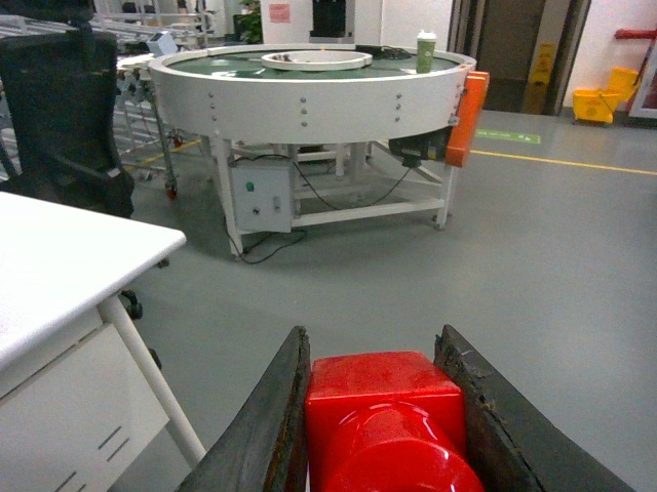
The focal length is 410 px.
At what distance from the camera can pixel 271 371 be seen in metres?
0.08

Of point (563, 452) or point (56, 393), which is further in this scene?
point (56, 393)

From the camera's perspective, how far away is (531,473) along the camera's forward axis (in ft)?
0.21

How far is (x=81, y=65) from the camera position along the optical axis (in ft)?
4.40

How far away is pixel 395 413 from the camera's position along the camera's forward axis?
0.244 feet

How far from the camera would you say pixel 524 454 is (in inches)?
2.58

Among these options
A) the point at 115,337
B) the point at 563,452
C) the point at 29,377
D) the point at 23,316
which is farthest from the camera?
the point at 115,337

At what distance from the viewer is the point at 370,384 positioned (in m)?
0.08

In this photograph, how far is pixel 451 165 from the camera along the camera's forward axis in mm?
1986

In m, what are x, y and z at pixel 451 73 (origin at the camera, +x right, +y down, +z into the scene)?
(0.506, -0.792, 1.771)

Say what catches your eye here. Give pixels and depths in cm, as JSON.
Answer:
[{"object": "round table", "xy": [309, 88], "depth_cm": 155.2}, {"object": "red block", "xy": [384, 415], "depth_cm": 7.4}]

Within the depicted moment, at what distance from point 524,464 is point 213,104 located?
178.5cm

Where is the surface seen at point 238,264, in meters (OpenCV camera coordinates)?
(-0.463, 0.042, 2.014)

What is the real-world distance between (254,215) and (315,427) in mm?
1875

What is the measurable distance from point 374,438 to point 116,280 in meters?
0.61

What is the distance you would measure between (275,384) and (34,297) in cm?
60.8

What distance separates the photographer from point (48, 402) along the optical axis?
65.3 cm
